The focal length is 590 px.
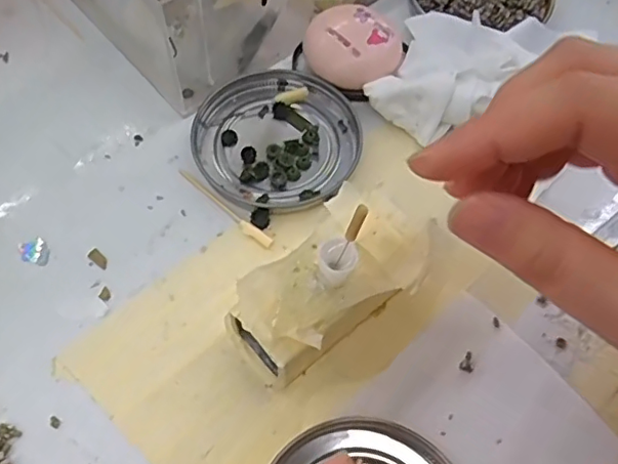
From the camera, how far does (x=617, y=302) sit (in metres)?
0.155

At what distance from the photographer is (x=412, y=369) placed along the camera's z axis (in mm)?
240

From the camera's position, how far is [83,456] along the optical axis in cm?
21.9

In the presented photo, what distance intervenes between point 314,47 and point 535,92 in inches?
6.64

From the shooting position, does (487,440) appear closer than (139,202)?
Yes

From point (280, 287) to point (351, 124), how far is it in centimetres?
11.2

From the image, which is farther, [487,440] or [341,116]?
[341,116]

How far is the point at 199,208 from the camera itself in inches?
10.75

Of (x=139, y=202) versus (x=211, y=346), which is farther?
(x=139, y=202)

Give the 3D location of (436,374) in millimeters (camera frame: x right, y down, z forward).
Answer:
(51, 58, 240)

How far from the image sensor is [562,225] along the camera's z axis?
16.1 cm

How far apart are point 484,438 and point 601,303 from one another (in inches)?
3.84

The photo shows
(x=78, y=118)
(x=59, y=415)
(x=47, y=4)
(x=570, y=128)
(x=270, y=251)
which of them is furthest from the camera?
(x=47, y=4)

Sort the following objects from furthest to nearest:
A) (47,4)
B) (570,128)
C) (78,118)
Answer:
(47,4) → (78,118) → (570,128)

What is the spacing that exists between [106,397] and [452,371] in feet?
0.456

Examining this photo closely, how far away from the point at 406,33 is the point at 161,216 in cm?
16.2

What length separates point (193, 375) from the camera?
0.774 feet

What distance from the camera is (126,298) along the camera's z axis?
9.86 inches

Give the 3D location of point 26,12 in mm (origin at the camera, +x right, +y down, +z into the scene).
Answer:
(-157, -122, 329)

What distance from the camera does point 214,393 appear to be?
0.233m

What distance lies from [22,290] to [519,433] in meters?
0.214

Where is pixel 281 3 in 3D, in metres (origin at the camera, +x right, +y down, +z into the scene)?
(-0.015, -0.121, 0.320)

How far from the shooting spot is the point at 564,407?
9.28 inches
